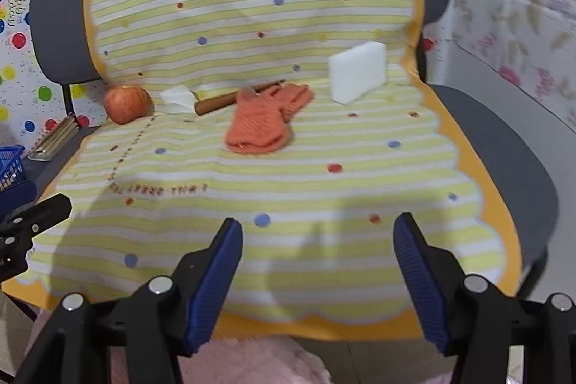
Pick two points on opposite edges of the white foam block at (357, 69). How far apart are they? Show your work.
Actual span ≈ 7.2 cm
Opposite edges: (350, 48), (366, 93)
Span in pixels = sqrt((366 - 350)^2 + (93 - 48)^2) = 48 px
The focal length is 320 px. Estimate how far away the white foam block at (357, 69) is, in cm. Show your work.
Distance from the camera = focal length * actual span / span in pixels = 320 * 7.2 / 48 = 48.0 cm
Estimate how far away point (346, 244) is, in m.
0.25
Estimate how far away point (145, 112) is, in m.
0.51
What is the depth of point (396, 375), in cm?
51.1
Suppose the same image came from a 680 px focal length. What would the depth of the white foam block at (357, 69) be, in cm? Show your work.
Distance from the camera = focal length * actual span / span in pixels = 680 * 7.2 / 48 = 102.0 cm
